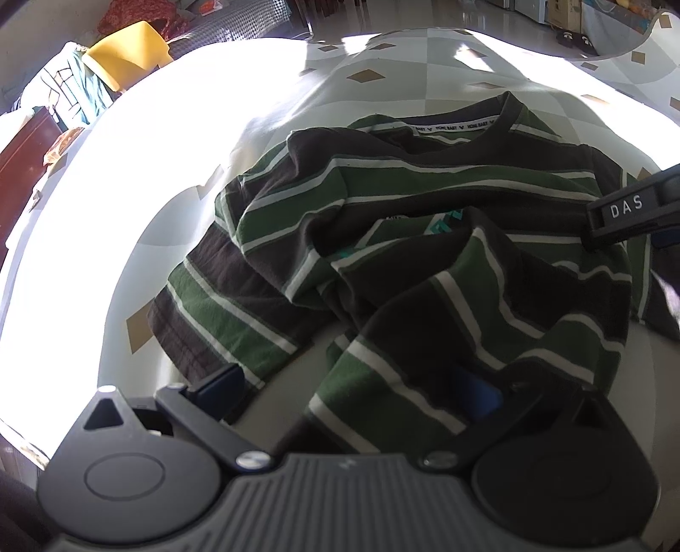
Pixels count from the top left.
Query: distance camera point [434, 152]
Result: 9.0 inches
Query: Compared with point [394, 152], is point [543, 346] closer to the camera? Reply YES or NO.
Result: YES
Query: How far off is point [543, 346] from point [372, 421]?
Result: 3.6 inches
